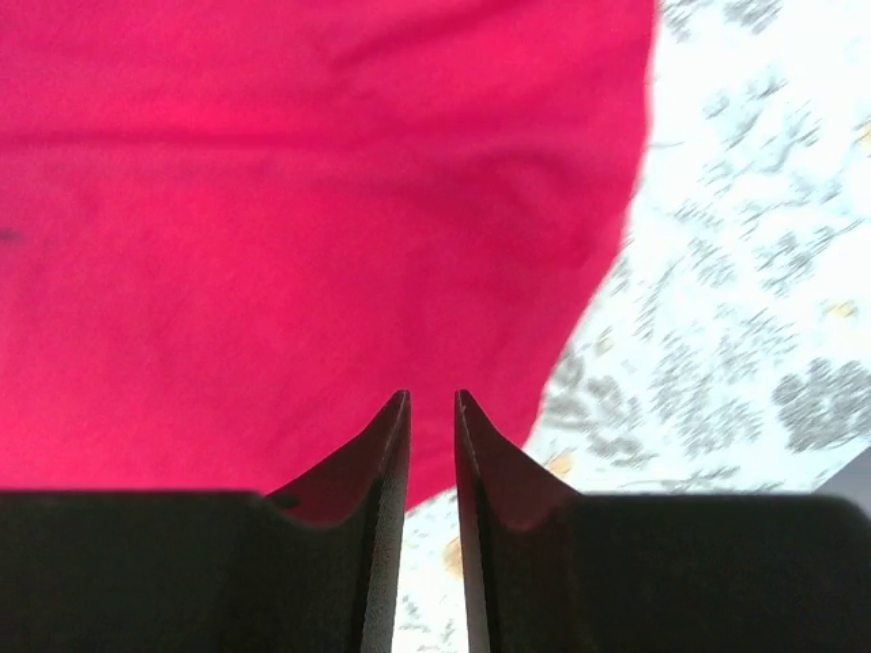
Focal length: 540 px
[request] How far is the cloth seen at (282, 214) from the end effector fingertips?
[reply] 0.124 m
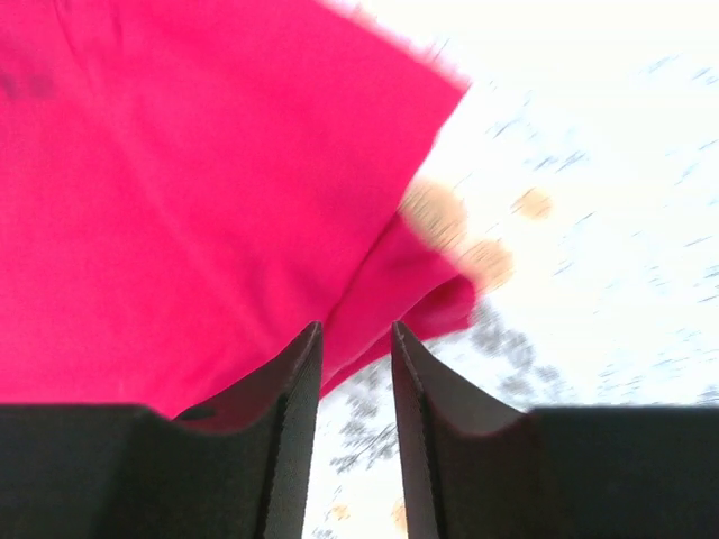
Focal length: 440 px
[request] How far is the cloth seen at (210, 162) from the end effector fingertips?
[reply] 0.128 m
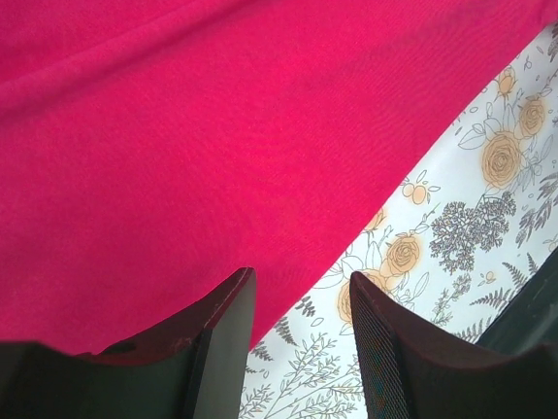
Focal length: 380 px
[request] How far is the cloth seen at (531, 141) from the end effector fingertips?
[reply] 0.241 m
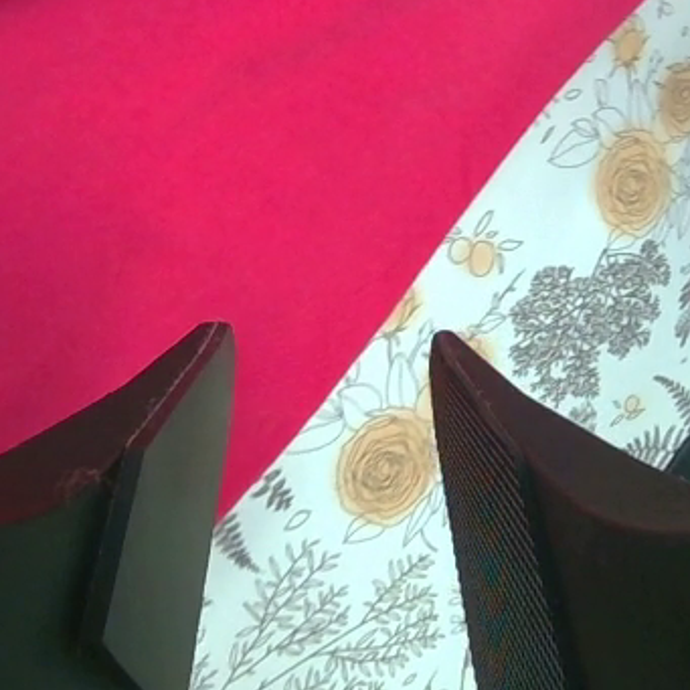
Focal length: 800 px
[request] How far is the pink t-shirt seen at (98, 53) from the end effector fingertips?
[reply] 0.114 m
